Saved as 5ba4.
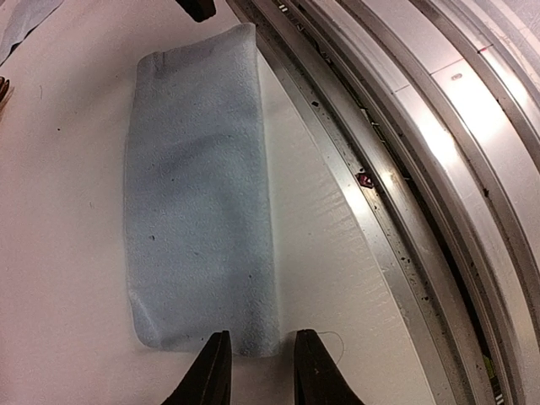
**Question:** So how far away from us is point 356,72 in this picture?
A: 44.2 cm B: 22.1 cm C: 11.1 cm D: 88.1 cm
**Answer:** C

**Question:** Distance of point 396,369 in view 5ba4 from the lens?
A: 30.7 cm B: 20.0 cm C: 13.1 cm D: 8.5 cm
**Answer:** D

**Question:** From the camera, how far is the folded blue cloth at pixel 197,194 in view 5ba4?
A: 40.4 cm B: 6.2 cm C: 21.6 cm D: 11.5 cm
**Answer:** D

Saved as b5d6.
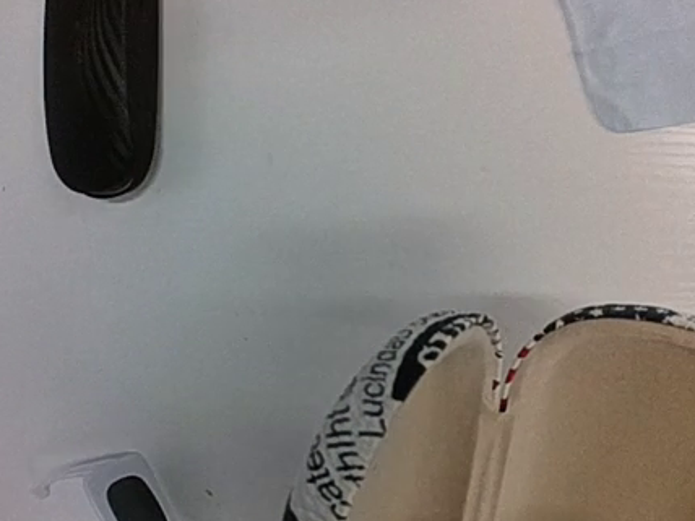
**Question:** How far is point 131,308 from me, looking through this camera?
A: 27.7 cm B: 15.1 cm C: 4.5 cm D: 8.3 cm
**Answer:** A

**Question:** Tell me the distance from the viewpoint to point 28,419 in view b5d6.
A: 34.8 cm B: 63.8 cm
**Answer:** A

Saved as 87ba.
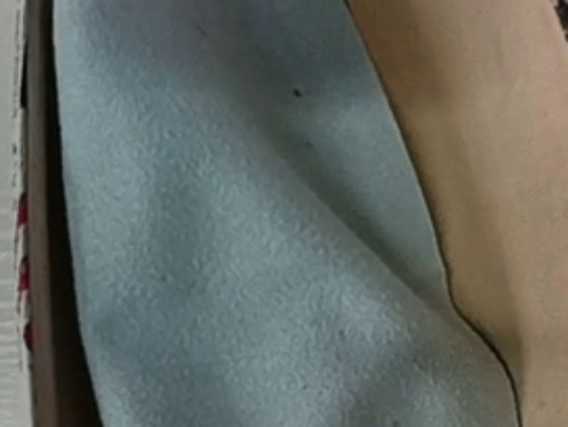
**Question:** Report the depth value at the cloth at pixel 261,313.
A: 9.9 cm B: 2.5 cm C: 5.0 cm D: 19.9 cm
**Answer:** A

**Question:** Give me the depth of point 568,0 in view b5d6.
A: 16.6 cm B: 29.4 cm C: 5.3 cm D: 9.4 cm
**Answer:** A

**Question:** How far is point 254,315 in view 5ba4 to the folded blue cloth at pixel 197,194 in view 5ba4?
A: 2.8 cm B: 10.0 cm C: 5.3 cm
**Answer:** C

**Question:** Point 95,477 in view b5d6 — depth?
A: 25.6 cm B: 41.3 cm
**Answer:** A

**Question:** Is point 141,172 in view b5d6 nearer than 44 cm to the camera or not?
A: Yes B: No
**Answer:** A

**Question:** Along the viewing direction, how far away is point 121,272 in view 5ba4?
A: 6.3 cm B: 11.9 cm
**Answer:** B

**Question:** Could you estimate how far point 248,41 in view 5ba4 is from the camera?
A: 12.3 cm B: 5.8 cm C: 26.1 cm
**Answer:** A

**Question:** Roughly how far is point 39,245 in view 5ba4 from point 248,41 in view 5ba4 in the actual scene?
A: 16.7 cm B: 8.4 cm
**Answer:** A

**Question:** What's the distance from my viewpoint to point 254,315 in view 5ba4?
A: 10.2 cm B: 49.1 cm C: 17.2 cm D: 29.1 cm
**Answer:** A

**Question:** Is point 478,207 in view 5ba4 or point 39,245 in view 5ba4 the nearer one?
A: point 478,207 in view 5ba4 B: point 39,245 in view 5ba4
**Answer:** A

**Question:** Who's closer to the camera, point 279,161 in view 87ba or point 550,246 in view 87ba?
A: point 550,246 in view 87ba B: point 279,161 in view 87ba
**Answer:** A

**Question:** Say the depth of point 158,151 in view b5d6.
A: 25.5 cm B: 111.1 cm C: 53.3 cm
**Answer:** A

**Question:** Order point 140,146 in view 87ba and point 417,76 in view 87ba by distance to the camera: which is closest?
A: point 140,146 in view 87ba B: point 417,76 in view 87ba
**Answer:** A

